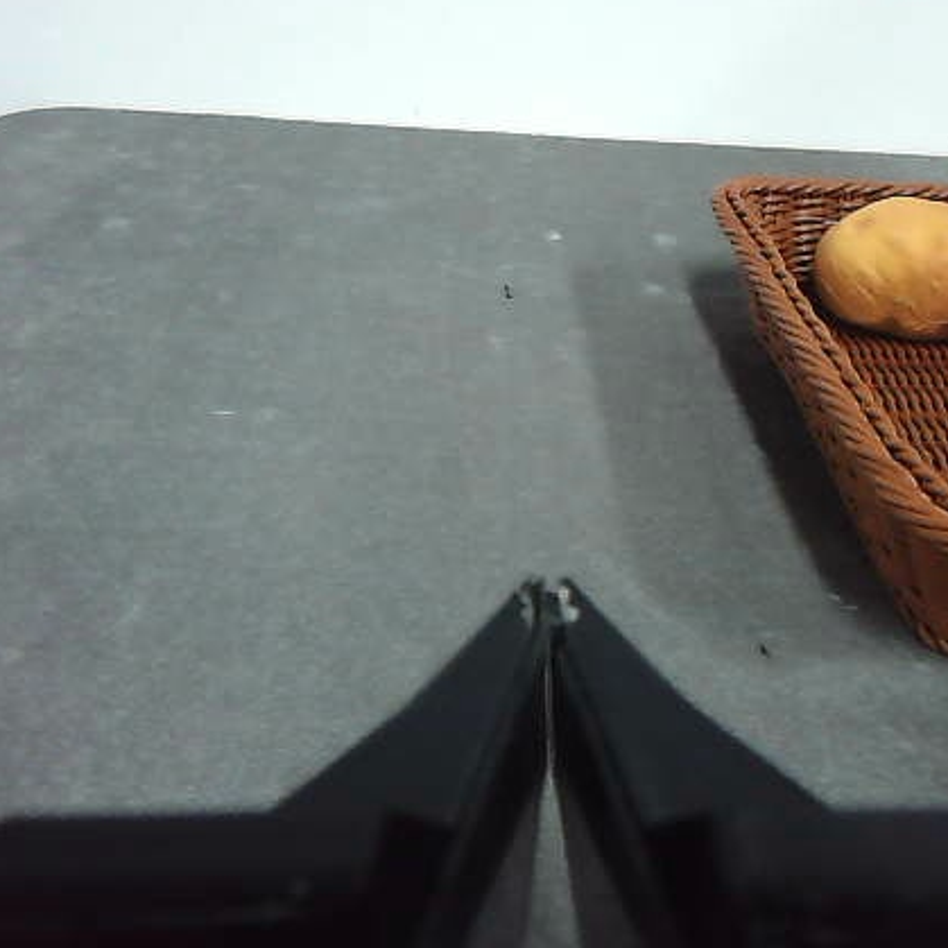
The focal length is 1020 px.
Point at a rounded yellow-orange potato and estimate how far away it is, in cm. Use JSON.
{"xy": [910, 268], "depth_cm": 44.1}
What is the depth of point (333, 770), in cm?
8.5
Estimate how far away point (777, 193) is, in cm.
50.0
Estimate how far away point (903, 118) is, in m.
0.772
